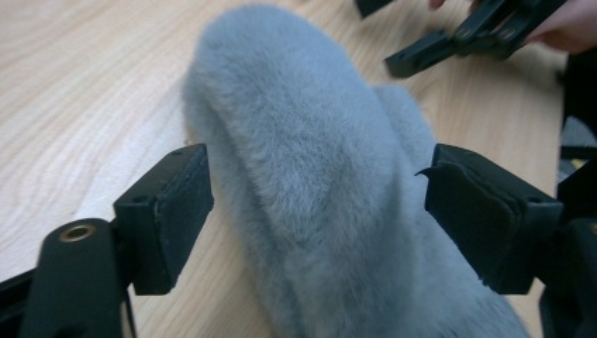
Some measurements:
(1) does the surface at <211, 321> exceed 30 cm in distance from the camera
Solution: no
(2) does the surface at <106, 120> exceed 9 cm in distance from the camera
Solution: yes
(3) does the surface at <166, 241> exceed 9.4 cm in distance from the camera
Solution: no
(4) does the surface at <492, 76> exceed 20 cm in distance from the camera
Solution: yes
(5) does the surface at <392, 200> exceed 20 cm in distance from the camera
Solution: no
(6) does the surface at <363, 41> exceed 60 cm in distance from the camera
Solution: no
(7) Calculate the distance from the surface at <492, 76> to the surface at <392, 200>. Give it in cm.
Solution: ~23.4 cm
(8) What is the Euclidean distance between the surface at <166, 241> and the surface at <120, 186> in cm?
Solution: ~9.5 cm
